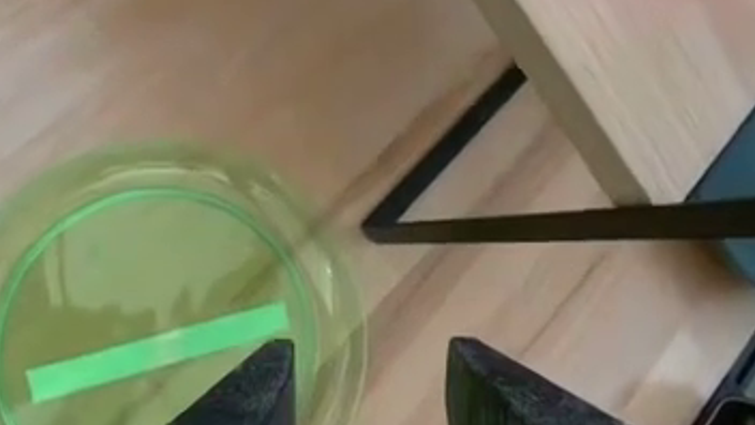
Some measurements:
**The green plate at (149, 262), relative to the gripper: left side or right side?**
The answer is left.

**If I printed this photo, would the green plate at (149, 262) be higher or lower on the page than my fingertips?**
In the photo, the green plate at (149, 262) appears higher than the fingertips.

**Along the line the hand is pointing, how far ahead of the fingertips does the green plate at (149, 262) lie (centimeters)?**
14.9 centimeters ahead.

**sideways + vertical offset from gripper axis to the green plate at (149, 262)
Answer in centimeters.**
You'd move 7.3 centimeters to the left and 3.7 centimeters down.

